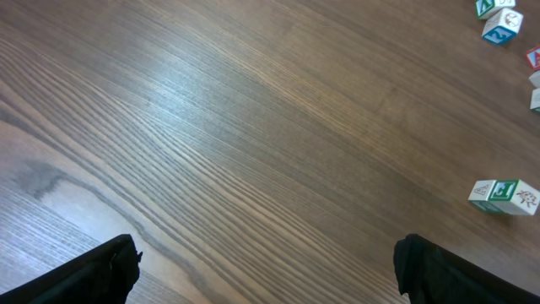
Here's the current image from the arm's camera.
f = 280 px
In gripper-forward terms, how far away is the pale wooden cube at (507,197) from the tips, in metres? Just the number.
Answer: 0.184
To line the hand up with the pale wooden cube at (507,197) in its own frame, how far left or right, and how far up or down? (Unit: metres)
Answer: right: 0.269; down: 0.109
